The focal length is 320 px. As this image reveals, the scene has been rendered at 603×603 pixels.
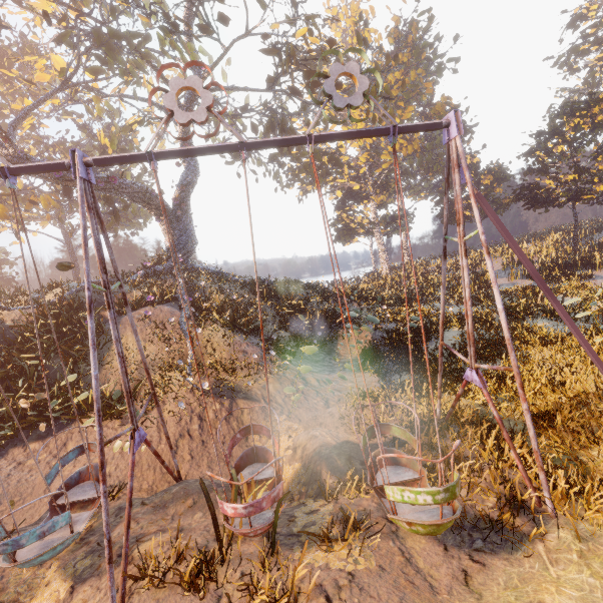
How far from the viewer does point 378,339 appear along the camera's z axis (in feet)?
51.1

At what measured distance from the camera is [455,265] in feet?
114

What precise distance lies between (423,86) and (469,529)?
4432cm

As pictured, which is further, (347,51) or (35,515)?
(35,515)

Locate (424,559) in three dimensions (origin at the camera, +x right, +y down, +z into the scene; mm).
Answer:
(1766, 3727, 4628)

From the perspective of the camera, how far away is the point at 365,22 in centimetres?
1794

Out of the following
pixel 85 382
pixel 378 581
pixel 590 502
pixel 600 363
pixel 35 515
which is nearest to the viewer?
pixel 378 581

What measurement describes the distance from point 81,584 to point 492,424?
8.13 meters

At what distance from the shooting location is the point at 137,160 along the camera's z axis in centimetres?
491

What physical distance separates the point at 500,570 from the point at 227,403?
7.26 metres

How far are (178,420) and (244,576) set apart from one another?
18.2 feet

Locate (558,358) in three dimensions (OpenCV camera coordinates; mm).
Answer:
(7977, 1766, 10068)

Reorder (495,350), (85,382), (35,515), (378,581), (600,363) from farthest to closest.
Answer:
(495,350)
(85,382)
(35,515)
(600,363)
(378,581)

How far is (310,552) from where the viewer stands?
470 cm

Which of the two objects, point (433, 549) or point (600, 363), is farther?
point (600, 363)

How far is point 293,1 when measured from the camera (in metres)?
15.5

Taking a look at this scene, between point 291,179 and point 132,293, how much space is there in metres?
31.0

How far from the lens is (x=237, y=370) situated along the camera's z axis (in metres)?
10.9

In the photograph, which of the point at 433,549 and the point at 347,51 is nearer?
the point at 433,549

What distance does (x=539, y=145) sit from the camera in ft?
83.3

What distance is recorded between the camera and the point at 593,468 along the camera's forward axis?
5.53 metres

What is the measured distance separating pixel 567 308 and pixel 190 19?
2721cm

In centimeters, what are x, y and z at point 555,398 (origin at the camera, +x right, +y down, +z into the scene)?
(623, 238, 795)
